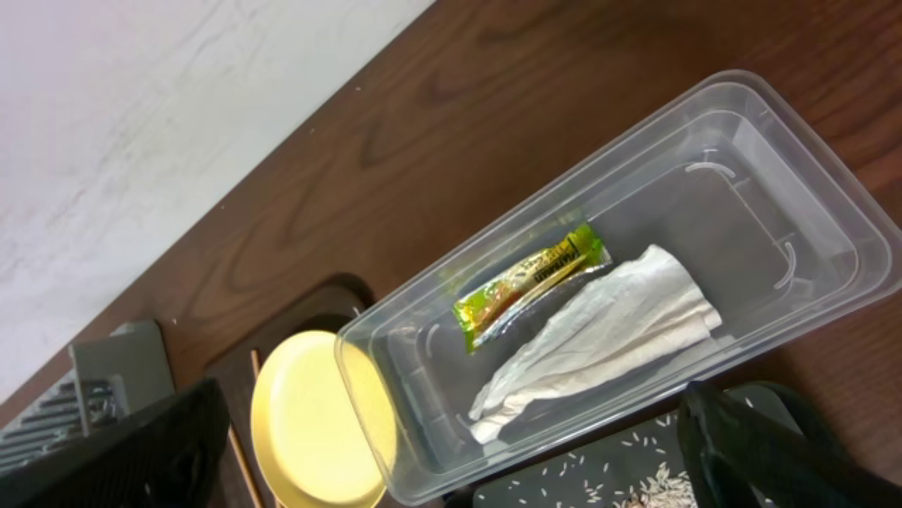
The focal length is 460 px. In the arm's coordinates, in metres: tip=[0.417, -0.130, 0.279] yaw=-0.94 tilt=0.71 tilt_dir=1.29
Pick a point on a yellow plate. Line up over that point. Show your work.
Yellow plate: pixel (312, 450)
Going straight down, the gripper lands at: (618, 338)
Error right in the image ≈ -0.308 m
Error up in the image ≈ -0.130 m
Image right, in the arm's axes = (cos(yaw), sin(yaw)) = (cos(-0.94), sin(-0.94)) = (0.590, -0.808)
Image up, in the arm's axes = (-sin(yaw), cos(yaw)) = (0.808, 0.590)
Move = error right × image right + error up × image up = -0.308 × (0.590, -0.808) + (-0.130) × (0.808, 0.590) = (-0.287, 0.172) m
New position = tip + move = (0.417, -0.130) + (-0.287, 0.172) = (0.130, 0.042) m
Distance to move = √((-0.287)² + 0.172²) = 0.335 m
Lined up already (within 0.02 m)? 0.335 ≥ 0.02, so no
